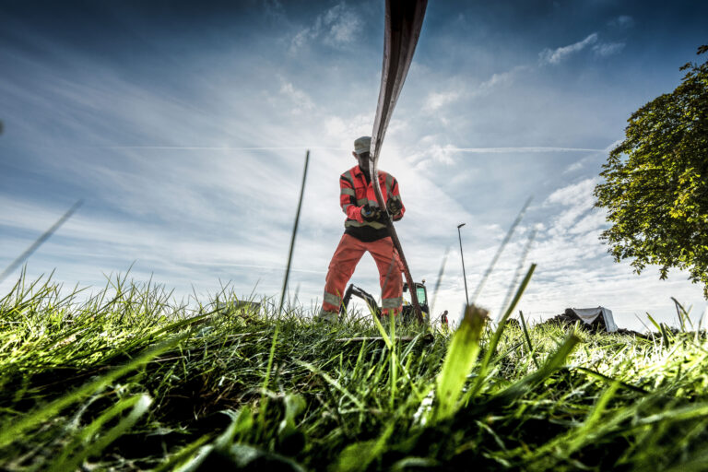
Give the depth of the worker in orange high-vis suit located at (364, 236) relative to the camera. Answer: about 321.2 cm
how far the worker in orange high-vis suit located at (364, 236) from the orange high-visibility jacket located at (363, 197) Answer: about 43.9 cm
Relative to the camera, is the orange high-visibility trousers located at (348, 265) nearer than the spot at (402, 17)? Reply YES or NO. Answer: NO
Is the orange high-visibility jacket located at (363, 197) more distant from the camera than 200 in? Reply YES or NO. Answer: NO
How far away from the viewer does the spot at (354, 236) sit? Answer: about 322.5 cm
